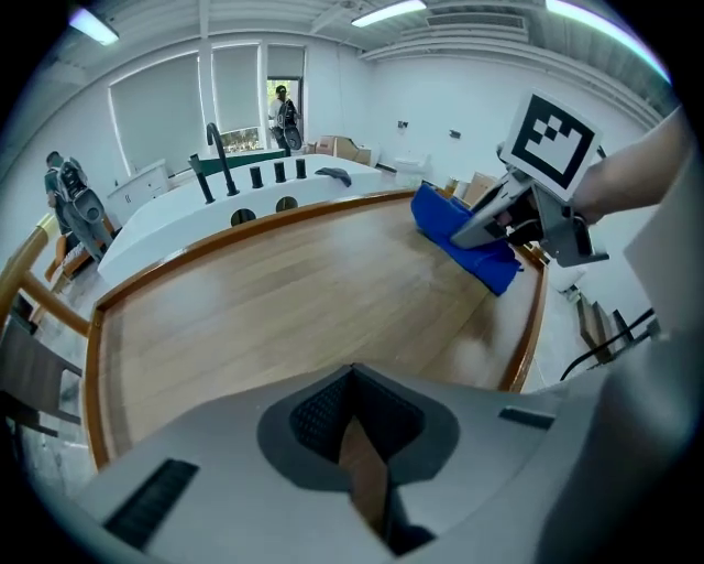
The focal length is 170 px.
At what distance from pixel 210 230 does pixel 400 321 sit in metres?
0.77

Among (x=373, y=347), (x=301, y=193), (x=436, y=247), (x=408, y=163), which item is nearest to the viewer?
(x=373, y=347)

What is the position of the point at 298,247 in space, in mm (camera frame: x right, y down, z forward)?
(-58, -40, 176)

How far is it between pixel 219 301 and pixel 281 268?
65mm

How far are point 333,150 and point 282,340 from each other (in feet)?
10.06

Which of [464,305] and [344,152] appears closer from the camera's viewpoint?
[464,305]

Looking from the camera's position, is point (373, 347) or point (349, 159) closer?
point (373, 347)

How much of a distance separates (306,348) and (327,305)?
0.04 metres

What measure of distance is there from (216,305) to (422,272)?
0.21 metres

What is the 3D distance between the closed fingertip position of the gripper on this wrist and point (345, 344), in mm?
18

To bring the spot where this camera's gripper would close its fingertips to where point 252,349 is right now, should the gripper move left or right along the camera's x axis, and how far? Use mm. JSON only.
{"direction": "left", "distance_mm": 81}

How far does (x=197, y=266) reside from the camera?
144 millimetres

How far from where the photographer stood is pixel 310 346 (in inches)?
4.59

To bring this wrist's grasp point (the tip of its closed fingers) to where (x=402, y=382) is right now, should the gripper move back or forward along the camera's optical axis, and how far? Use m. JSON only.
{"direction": "back", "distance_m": 0.033}

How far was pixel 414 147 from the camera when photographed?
2583 millimetres

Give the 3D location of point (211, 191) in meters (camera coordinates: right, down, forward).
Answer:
(-0.630, -0.421, 0.565)

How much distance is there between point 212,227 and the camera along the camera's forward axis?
0.54 m

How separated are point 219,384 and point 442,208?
0.28 m

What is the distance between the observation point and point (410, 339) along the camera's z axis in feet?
0.42

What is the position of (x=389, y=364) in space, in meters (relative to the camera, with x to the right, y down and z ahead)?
(0.029, 0.060, 0.117)

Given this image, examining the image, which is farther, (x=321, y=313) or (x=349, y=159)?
(x=349, y=159)

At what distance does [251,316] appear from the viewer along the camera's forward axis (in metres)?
0.12

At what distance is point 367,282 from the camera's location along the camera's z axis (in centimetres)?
15.9

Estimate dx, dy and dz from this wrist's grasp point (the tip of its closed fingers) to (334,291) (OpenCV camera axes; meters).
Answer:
(-0.023, -0.047, 0.038)

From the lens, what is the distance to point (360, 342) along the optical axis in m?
0.12

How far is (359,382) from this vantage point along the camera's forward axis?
0.309 ft

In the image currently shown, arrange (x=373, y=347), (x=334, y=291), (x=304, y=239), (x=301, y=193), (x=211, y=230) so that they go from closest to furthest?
(x=373, y=347)
(x=334, y=291)
(x=304, y=239)
(x=211, y=230)
(x=301, y=193)
